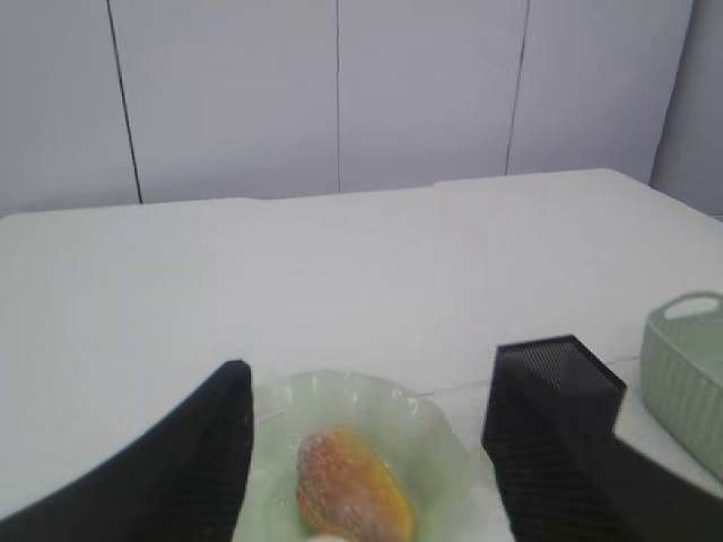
> how far sideways is the green basket at 681,360 from the tool tip
I need it in inches. A rough figure will do.
right: 10
> After a 20 inches push forward along its pointing axis, is the end effector still shy of the green basket at 681,360?
No
